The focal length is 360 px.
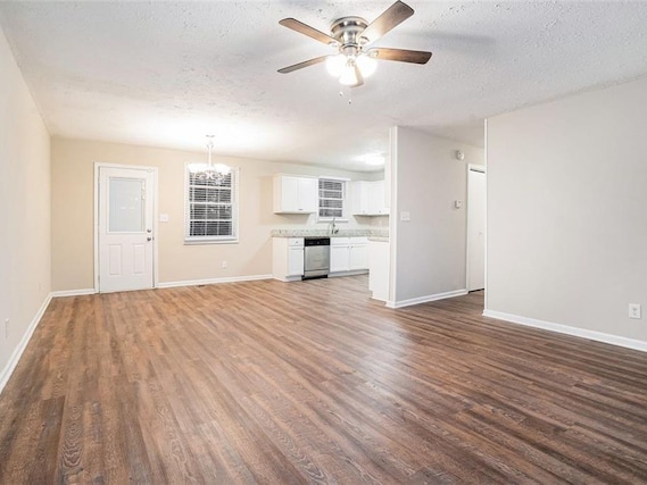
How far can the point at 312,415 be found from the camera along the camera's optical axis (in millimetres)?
2109

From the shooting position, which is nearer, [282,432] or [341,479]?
[341,479]

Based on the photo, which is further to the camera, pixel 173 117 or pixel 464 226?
pixel 464 226

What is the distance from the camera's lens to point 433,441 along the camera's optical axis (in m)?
1.84

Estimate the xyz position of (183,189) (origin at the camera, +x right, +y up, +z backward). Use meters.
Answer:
(-2.54, 0.97, -6.59)

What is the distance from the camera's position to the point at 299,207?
25.2 ft

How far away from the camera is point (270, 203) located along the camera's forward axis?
7.61 metres

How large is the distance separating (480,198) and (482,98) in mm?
2631

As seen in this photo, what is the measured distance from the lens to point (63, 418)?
2.08 metres

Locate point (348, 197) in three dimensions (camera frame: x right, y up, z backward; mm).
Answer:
(614, 1104, -8742)

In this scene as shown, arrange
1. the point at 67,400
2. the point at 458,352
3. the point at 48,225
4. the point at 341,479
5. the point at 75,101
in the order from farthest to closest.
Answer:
1. the point at 48,225
2. the point at 75,101
3. the point at 458,352
4. the point at 67,400
5. the point at 341,479

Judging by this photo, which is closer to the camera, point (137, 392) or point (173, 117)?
point (137, 392)

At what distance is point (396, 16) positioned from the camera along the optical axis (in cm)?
193

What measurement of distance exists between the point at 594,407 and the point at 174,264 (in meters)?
6.16

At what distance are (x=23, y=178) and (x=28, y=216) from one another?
50 cm

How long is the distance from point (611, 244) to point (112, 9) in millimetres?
4419

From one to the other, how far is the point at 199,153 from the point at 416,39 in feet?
16.7

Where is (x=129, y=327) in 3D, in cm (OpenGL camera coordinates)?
(-210, -92, -393)

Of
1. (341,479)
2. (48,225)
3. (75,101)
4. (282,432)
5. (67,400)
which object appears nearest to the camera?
(341,479)

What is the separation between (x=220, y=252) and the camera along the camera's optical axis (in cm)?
700

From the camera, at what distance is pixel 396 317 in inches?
171

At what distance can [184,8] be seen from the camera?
2.24 m

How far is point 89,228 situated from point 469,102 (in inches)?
228
